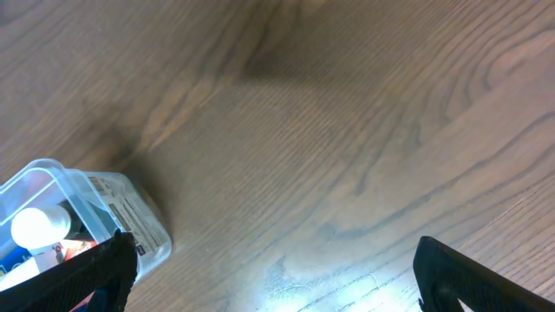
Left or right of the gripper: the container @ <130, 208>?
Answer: left
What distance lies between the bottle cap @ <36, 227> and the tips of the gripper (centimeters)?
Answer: 20.0 centimeters
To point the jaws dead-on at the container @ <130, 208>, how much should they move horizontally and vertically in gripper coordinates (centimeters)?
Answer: 14.0 centimeters to the left, 8.8 centimeters down
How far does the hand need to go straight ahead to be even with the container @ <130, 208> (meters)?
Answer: 0.151 meters
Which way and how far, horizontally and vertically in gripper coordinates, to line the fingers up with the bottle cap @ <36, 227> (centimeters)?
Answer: 17.1 centimeters to the left, 5.9 centimeters down
